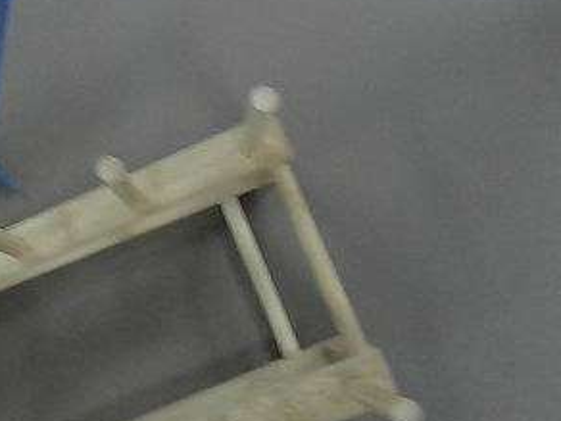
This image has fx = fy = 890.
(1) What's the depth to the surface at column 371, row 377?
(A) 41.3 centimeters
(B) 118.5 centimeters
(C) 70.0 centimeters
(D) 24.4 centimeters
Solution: (A)
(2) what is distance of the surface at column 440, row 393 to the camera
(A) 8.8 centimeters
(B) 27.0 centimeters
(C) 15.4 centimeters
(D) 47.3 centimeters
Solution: (D)
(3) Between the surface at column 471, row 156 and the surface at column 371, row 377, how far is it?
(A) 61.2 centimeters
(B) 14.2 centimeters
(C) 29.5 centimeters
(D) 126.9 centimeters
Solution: (B)
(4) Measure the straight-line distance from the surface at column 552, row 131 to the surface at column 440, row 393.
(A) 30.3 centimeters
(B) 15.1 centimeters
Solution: (B)
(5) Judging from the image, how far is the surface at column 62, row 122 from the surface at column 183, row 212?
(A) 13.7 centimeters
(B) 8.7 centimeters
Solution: (B)
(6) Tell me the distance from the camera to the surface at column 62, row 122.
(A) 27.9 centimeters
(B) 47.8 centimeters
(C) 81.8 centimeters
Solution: (B)
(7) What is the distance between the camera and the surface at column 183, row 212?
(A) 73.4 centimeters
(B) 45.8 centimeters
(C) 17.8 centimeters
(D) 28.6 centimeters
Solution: (B)
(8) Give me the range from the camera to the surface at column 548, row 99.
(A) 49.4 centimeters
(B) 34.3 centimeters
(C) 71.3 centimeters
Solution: (A)
